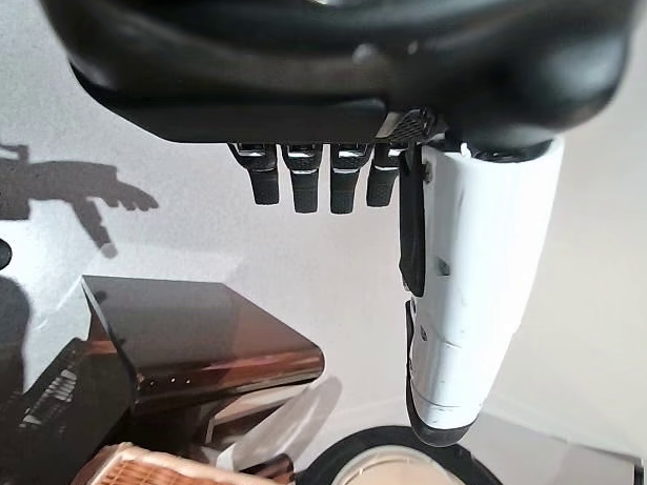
[request] Distance, the surface at (31,190) to the surface at (166,273)? Round it. Reply in plain English.
[reply] Close to 0.26m.
[request] How far from the surface at (46,226) is the surface at (69,311)? Round it. Reply in plain English.
[reply] roughly 0.15m
[request] Estimate the true distance between the surface at (362,475) and the surface at (638,121). Round it. Reply in plain English.
[reply] Close to 1.41m.
[request] Measure how much further back the surface at (166,273) is relative to the surface at (69,311). Round it. Reply in plain English.
[reply] Depth difference is 0.11m.
[request] Could you figure out which of the surface at (362,475) and the surface at (638,121) is farther away? Reply in plain English.
[reply] The surface at (638,121) is further.
[request] Depth of the surface at (2,352) from the viewer? Round it. Reply in plain English.
[reply] Somewhere near 0.54m.
[request] depth from camera for the surface at (46,226)
Round it. Reply in plain English.
[reply] Looks like 0.57m.
